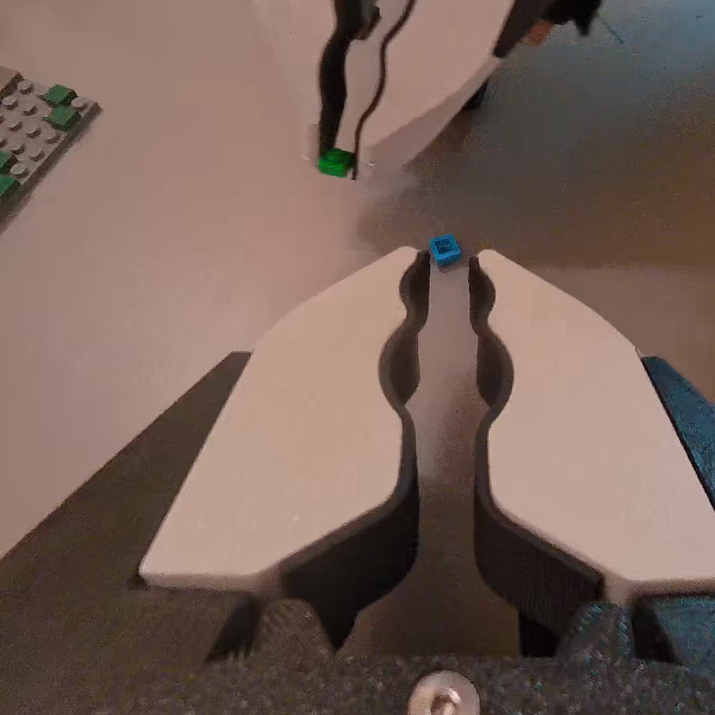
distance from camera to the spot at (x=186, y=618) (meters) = 0.065
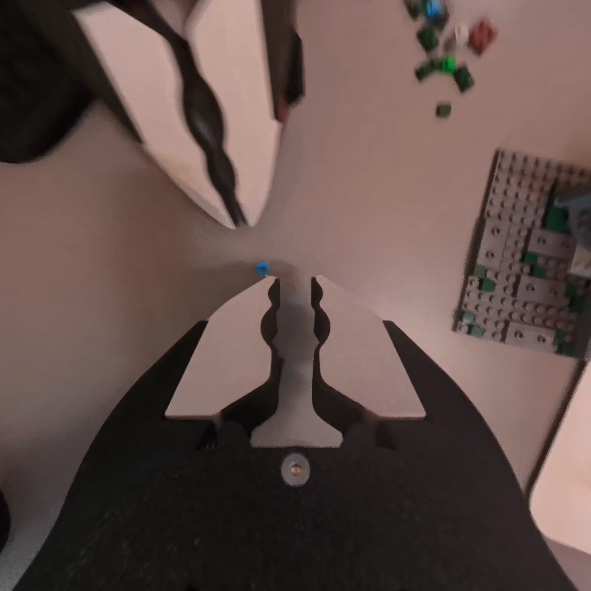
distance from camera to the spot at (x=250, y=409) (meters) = 0.068
